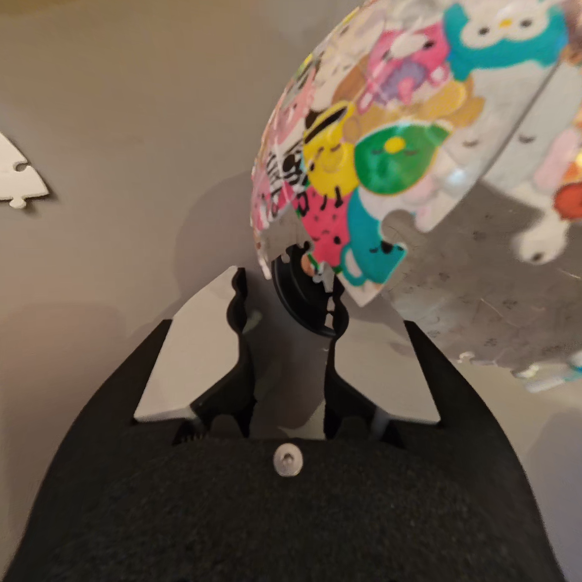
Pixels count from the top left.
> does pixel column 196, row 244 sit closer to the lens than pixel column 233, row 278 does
no
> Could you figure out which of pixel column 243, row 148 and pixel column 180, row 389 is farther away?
pixel column 243, row 148
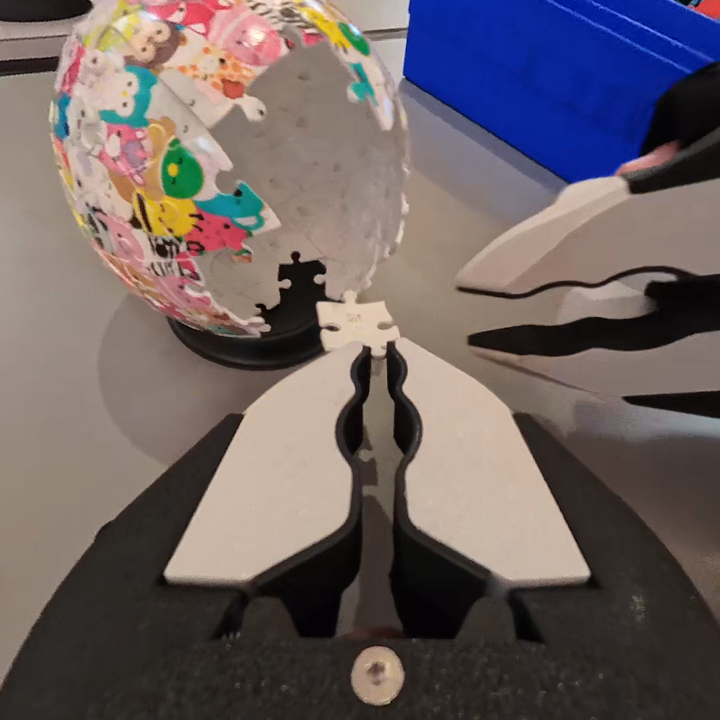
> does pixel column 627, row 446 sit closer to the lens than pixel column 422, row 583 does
no
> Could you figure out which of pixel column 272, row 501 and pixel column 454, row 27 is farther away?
pixel column 454, row 27
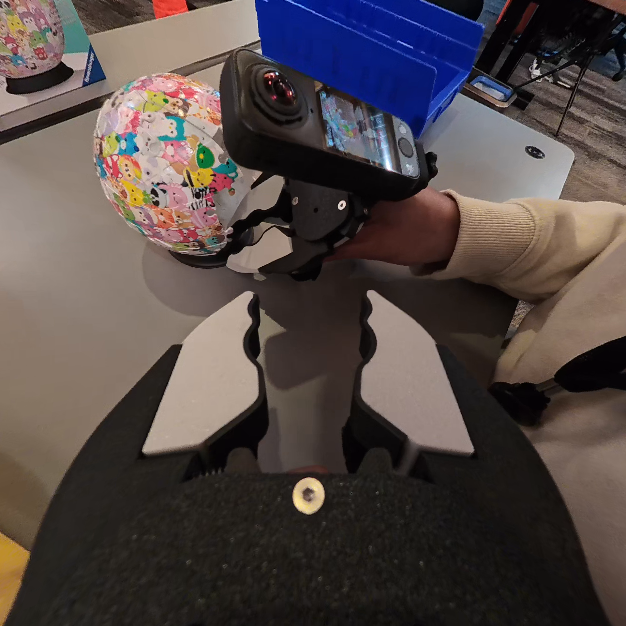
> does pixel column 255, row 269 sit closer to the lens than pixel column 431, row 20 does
yes
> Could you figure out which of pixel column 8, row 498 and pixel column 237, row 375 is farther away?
pixel column 8, row 498
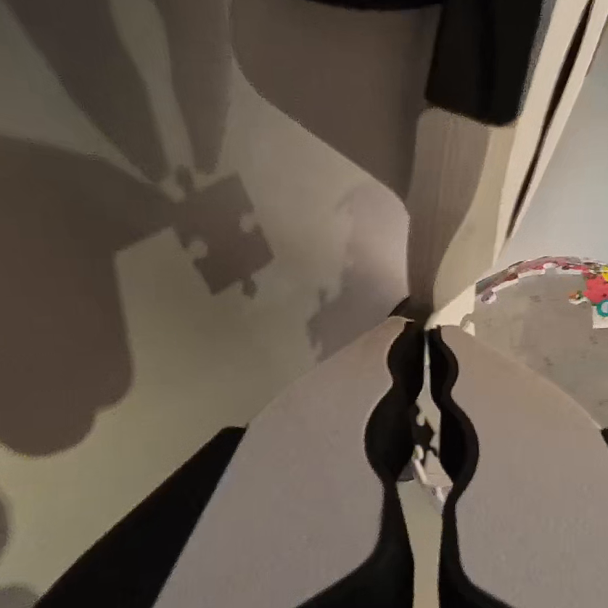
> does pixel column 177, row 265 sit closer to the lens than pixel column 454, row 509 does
no
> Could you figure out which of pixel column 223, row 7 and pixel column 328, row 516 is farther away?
pixel column 223, row 7
